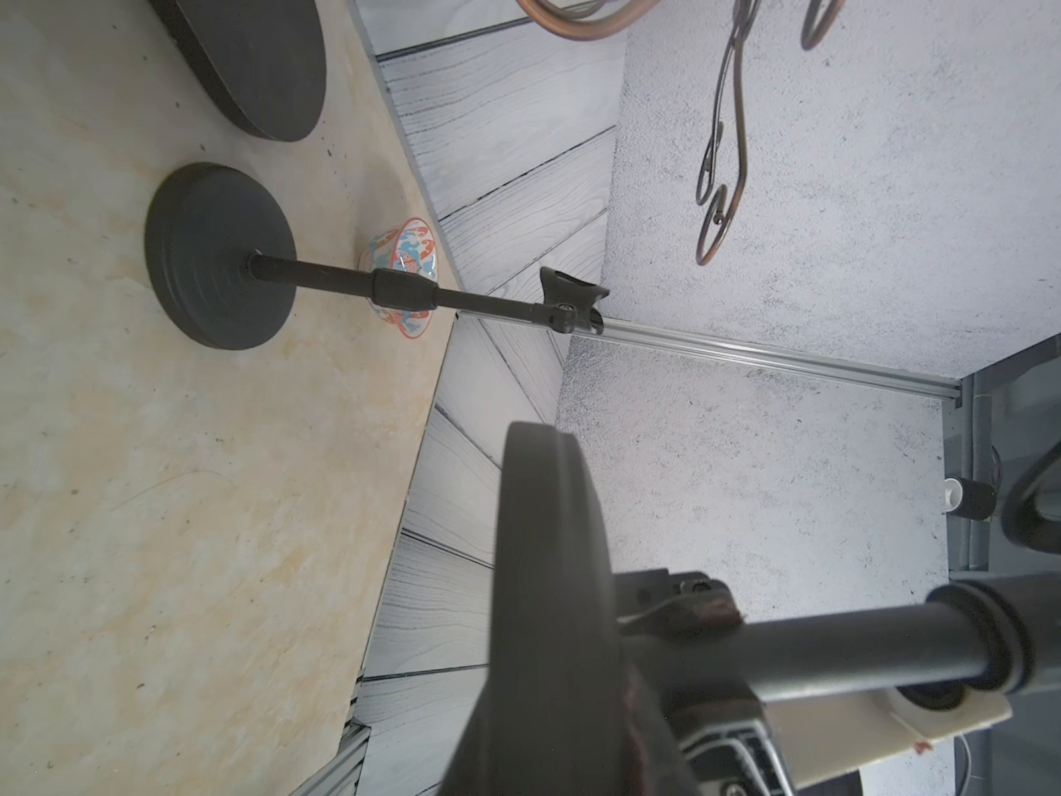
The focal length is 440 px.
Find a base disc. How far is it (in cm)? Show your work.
Location: (217, 219)
Edge pixels: (146, 256), (295, 256)
Size in the image = 295 - 146 = 149 px
Actual size ≈ 10.1 cm
Distance = focal length · actual size / size in the image = 440 · 10.1 / 149 = 29.8 cm
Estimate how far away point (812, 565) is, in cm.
78.1
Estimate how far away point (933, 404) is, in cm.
85.8
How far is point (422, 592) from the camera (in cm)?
76.8
